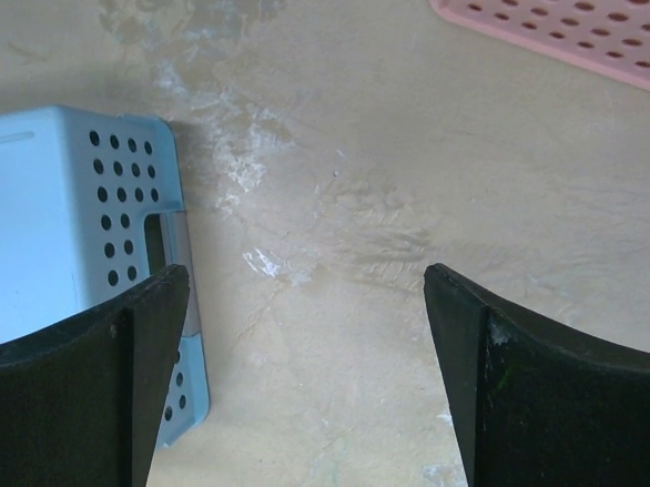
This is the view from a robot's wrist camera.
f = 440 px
[request] To hold on to the part of the pink basket at (579,9) with a single half-width crop, which side should I cut away, left or right?
(A) right (B) left
[reply] (B)
[request] Poking the blue basket at (65,212) so it moves toward the image's vertical centre line: left or right side?
(A) left (B) right
[reply] (A)
